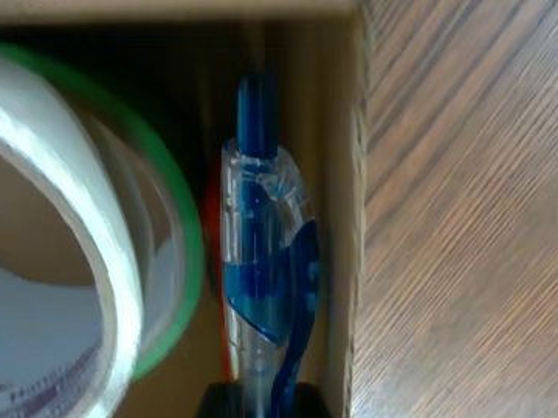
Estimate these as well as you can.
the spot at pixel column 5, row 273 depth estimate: 167 millimeters
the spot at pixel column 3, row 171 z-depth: 155 millimeters
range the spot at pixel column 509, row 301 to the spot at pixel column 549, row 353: 35 millimeters
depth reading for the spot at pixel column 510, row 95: 162 millimeters
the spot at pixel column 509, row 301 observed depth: 193 millimeters
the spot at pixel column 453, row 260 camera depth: 183 millimeters
